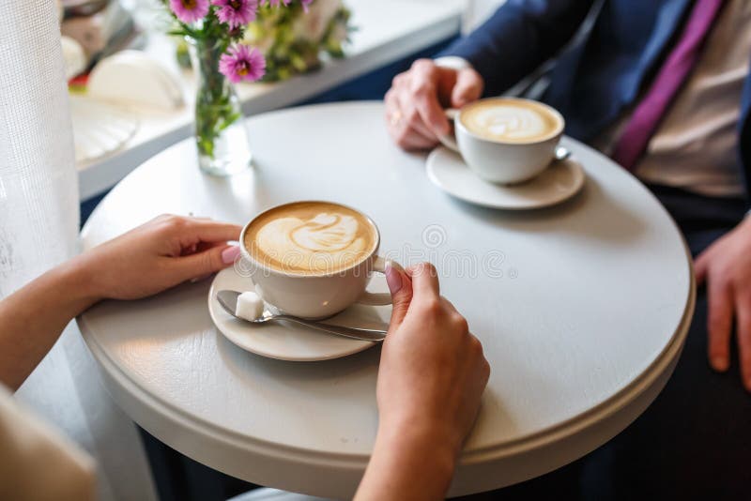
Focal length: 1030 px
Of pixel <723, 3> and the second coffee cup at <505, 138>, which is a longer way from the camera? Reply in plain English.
Pixel <723, 3>, by depth.
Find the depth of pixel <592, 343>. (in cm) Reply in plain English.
81.9 cm or so.
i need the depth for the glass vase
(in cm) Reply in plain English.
Approximately 100.4 cm.
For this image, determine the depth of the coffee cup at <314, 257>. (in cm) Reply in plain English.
That's 79.0 cm.
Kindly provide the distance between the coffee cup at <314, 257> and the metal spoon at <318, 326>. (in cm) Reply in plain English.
About 5.4 cm.
